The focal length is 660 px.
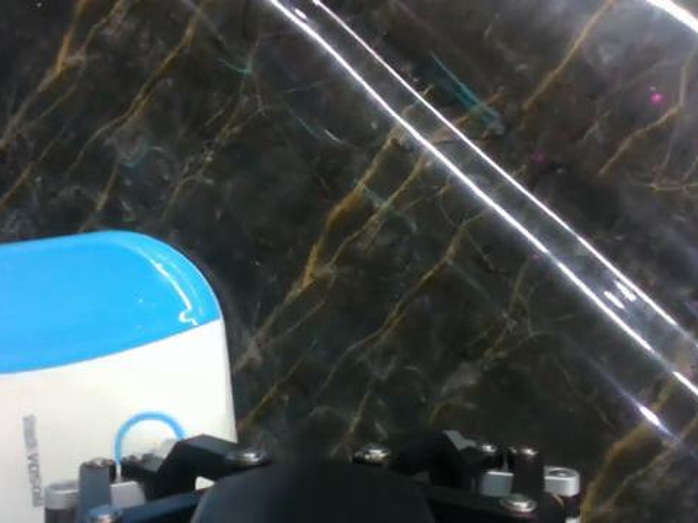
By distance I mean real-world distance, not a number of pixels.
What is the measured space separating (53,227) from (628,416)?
0.256 meters

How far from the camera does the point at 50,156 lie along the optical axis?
28.9cm

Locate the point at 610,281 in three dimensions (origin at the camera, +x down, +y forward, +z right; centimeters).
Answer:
(0.8, 27.3, 10.6)

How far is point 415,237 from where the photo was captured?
27.7 centimetres

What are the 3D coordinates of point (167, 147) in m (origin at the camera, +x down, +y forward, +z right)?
(-0.050, 0.285, -0.080)

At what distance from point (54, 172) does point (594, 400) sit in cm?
25.0

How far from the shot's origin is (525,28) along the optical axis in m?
0.277

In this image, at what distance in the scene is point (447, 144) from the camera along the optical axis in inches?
10.92

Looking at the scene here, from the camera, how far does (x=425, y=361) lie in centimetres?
27.7

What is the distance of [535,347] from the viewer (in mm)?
273

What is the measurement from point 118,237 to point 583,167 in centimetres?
19.4

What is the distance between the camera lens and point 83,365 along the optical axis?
25.3 centimetres

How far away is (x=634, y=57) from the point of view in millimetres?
275

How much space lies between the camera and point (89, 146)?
11.33 inches

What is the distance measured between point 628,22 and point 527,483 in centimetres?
21.1

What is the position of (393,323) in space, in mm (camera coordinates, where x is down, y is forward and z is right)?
(26, 278, 19)

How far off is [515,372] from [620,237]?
70 millimetres

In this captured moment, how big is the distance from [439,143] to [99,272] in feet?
0.494
